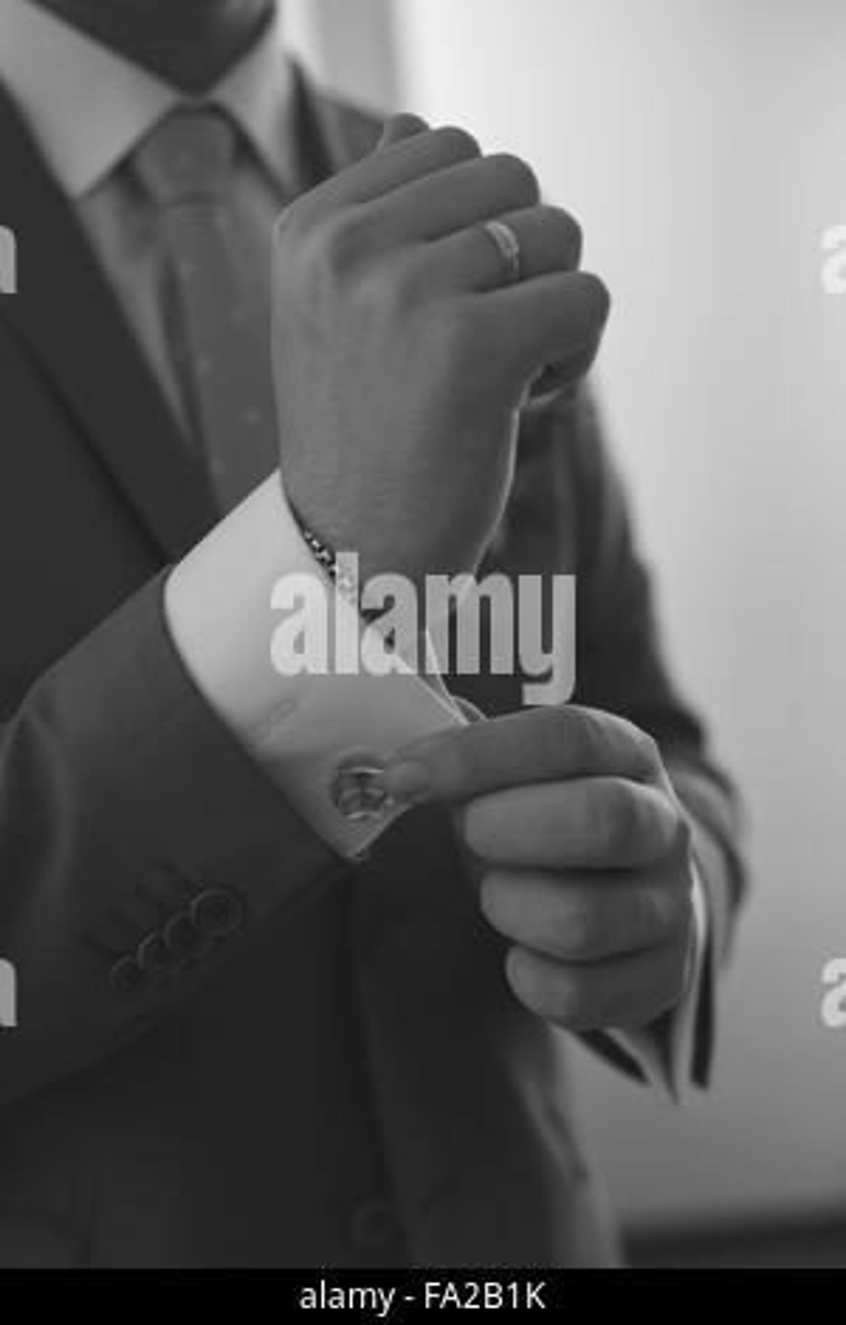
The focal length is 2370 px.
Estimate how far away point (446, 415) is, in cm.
66.7
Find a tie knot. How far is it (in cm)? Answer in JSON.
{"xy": [187, 156], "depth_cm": 86.6}
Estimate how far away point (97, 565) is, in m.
0.785
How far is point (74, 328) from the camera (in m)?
0.794
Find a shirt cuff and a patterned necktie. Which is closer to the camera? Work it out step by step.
Shirt cuff: pixel (294, 697), depth ≈ 69.7 cm
Patterned necktie: pixel (212, 300), depth ≈ 84.7 cm
Compare the depths: 69.7 < 84.7
Answer: shirt cuff
